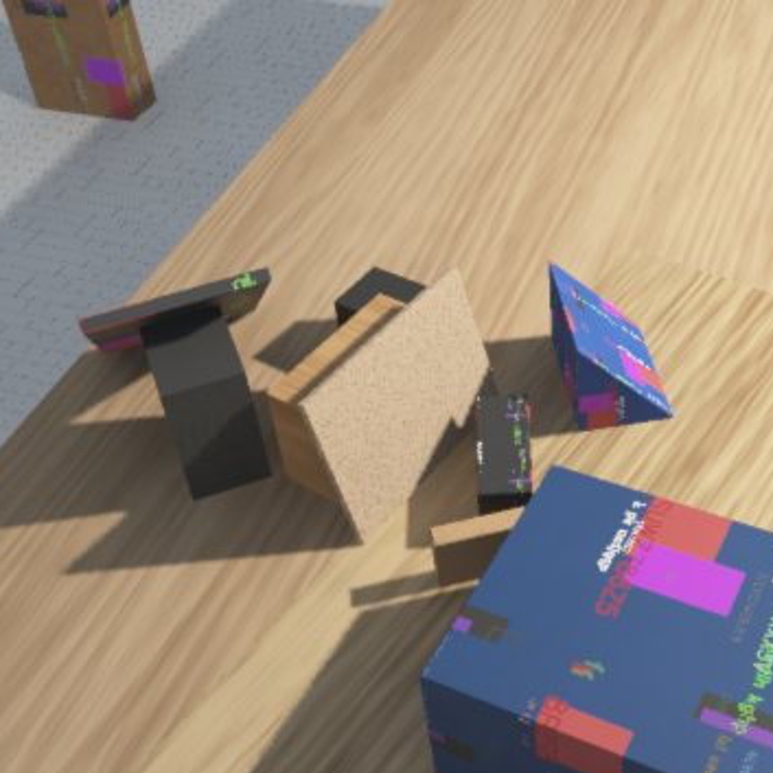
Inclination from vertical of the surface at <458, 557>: 0 degrees
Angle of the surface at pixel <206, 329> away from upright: 90 degrees
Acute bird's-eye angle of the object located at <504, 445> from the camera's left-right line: 88 degrees
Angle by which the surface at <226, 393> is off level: 90 degrees
